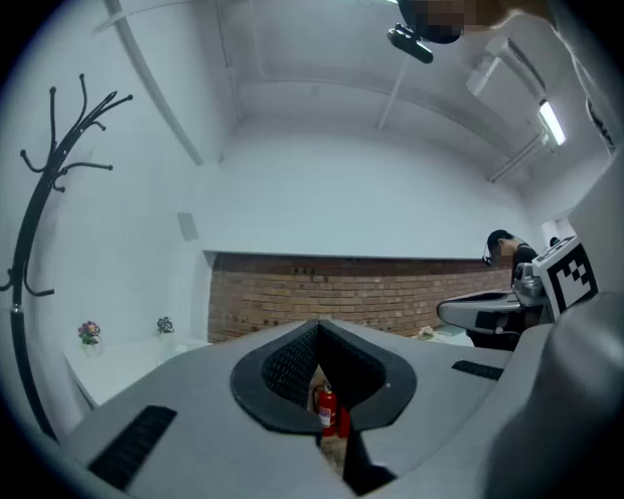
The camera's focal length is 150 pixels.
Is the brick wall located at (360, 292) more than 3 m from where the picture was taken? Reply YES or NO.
NO
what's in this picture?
it's a fisheye view past a grey gripper into a white room with a brick section of wall, a dark coat stand and a person off to the right.
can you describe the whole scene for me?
a wide fisheye camera looks over a grey gripper with black pads into a room with white walls and a lower band of brick. there's a black coat stand and a white surface with two small potted flowers on the left, and a person in a dark cap near some equipment with a black and white marker on the right. a red fire extinguisher shows through the gap in the gripper, and a light is on up above.
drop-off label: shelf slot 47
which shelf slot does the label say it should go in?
slot 47
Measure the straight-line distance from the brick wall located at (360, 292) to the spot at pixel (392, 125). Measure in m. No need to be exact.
2.1 m
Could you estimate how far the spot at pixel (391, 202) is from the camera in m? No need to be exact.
1.2 m
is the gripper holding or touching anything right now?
no, it doesn't look like there's anything in its jaws.
